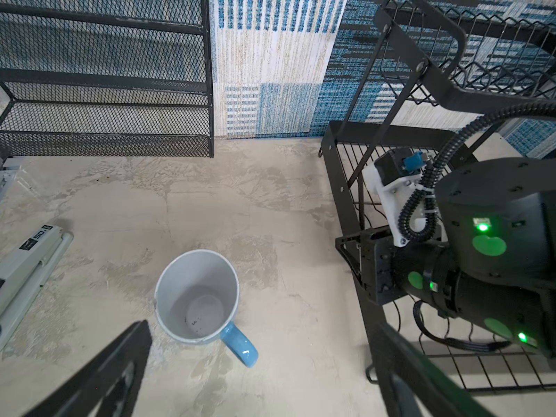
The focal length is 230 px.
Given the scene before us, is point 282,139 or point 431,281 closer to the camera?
point 431,281

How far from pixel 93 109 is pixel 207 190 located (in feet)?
0.78

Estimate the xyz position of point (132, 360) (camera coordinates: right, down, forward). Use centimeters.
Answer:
(-5.2, 5.1, 8.1)

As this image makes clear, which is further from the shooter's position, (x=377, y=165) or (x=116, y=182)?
(x=116, y=182)

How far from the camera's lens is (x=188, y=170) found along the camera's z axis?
1.413 feet

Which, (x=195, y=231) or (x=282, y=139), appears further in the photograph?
(x=282, y=139)

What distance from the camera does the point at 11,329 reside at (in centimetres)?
25.6

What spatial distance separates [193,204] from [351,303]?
0.949 feet

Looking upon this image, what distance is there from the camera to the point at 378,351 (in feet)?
0.31

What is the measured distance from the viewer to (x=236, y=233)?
37.7 centimetres

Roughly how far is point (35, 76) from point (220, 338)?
46.2 cm

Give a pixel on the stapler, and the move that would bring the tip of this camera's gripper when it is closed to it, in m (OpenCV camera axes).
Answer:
(8, 285), offset (-0.304, 0.035, 0.151)

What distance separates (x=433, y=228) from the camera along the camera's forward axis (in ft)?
0.77

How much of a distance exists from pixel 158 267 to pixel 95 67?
31.5 centimetres

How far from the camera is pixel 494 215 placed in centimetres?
14.6

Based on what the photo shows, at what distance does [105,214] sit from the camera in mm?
357

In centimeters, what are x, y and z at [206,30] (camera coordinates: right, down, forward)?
(-10.3, -24.1, 32.4)

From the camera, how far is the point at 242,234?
1.242 ft
